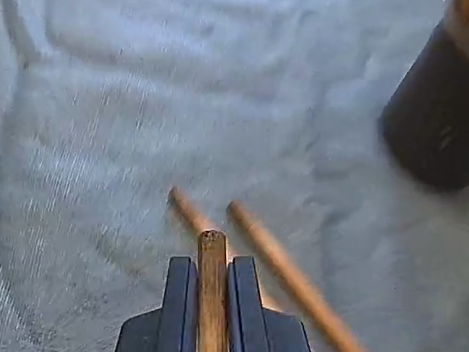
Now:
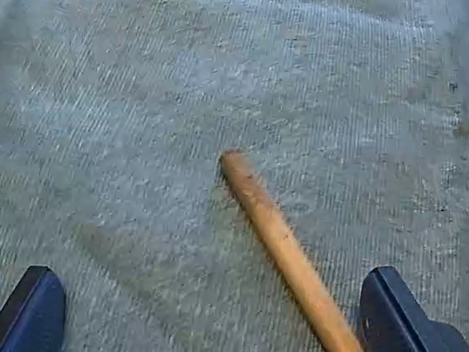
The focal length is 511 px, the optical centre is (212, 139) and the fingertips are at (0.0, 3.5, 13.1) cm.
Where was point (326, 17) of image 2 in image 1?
[226, 104]
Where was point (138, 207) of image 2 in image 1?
[124, 221]
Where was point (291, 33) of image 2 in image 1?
[204, 115]
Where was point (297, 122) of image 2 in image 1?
[211, 172]
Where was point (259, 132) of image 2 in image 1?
[189, 178]
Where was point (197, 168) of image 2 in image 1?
[155, 198]
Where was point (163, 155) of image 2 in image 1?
[134, 191]
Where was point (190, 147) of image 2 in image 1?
[149, 186]
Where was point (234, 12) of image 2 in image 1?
[167, 101]
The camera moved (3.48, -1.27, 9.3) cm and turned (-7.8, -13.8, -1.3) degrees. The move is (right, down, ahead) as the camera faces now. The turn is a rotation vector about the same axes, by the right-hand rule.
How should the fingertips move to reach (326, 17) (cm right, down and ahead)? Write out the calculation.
In image 1: (226, 104)
Lens distortion: too large to triangulate
Depth by eye ≈ 18.1 cm
Right of the camera ≈ 4.2 cm
Down from the camera ≈ -4.5 cm
Offset = (right, down, depth) - fingertips = (4.2, -4.5, 18.1) - (0.0, 3.5, 13.1) = (4.2, -8.0, 5.0) cm
Would closing now pinch that exact spot? no
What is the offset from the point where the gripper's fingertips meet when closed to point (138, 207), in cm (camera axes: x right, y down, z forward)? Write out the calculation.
In image 1: (124, 221)
Lens distortion: small
Without the rotation = (124, 221) rotated by (7.8, 13.8, 1.3) degrees = (247, 149)
Shift in x = 247 - 138 = 109 px
Pixels from centre = 247 - 212 = 35 px
Depth = (focal length × move right - pixels from centre × move ahead) / shift = (511 × 3.48 - 35 × 9.3) / 109 = (1778.28 - 325.5) / 109 = 1452.78 / 109 = 13.3 cm
Right of the camera = (x - centre x) × depth / focal length = (138 - 212) × 13.3 / 511 = -1.9 cm
Down from the camera = (y - centre y) × depth / focal length = (207 - 139) × 13.3 / 511 = 1.8 cm
Offset = (right, down, depth) - fingertips = (-1.9, 1.8, 13.3) - (0.0, 3.5, 13.1) = (-1.9, -1.7, 0.2) cm
Would closing now pinch that exact spot? maybe
